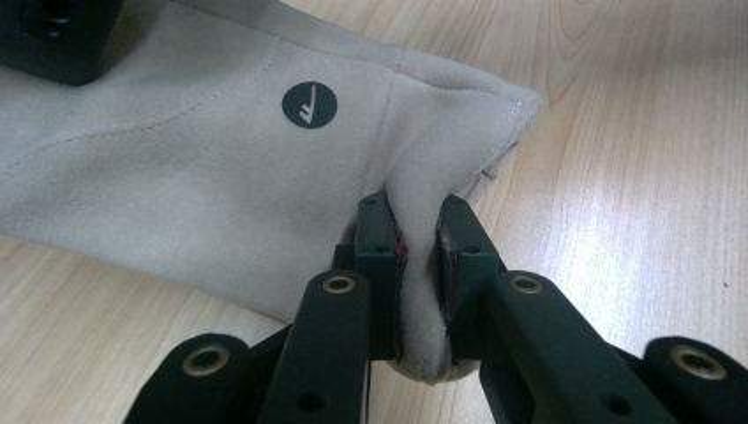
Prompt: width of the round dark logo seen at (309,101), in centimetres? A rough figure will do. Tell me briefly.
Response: In reality, the round dark logo seen at (309,101) is 2 centimetres wide.

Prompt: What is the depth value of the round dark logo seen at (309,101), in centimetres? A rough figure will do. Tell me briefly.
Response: The depth of the round dark logo seen at (309,101) is 16 centimetres.

